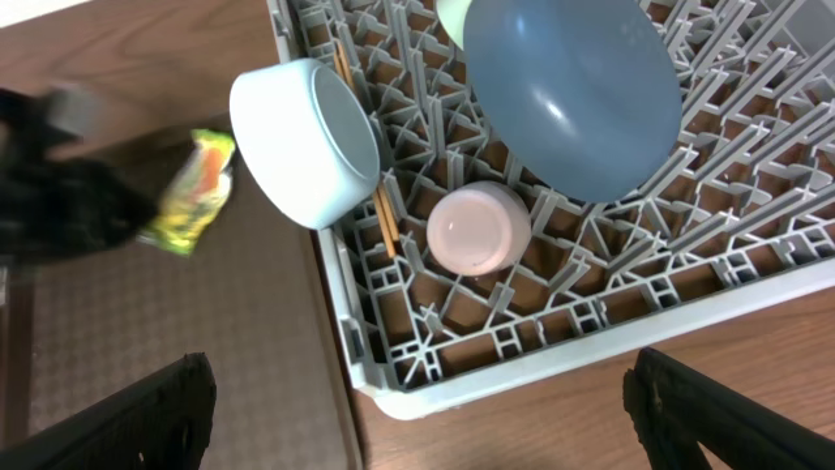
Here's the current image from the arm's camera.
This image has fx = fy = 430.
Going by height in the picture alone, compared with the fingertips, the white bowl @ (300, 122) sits higher.
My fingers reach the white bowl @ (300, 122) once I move 7 cm to the left, 3 cm up and 18 cm forward.
